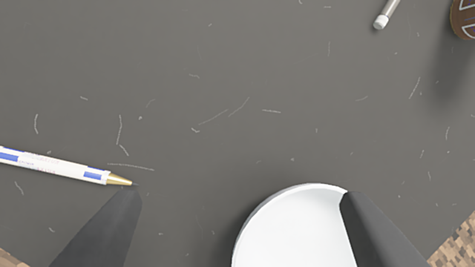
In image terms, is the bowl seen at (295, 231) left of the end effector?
no

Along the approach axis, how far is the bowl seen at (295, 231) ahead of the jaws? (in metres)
0.069 metres

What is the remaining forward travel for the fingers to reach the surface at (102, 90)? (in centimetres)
10.7 centimetres

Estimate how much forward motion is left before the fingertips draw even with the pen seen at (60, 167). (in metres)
0.063 metres

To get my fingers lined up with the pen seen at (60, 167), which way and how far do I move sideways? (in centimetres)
left by 13.6 centimetres

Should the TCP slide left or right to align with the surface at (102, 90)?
left

